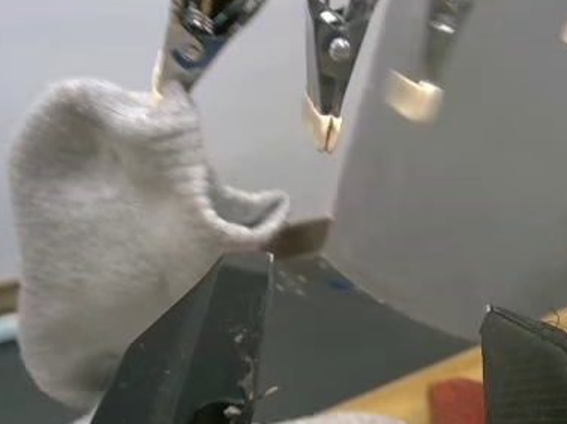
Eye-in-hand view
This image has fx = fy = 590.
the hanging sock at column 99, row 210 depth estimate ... 6.3 inches
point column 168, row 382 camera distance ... 2.5 inches
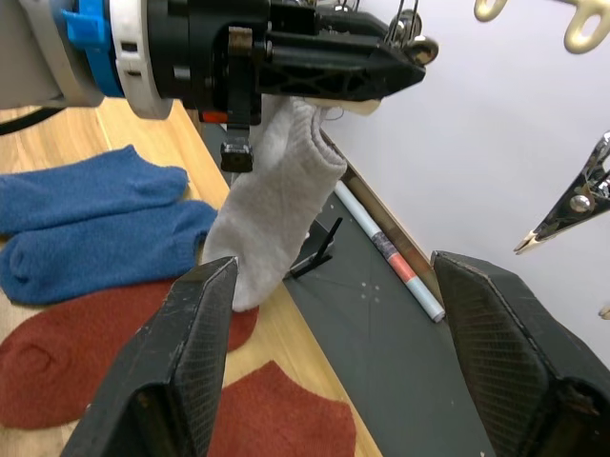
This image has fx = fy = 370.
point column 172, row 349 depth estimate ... 2.5 inches
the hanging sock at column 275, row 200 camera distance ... 9.5 inches
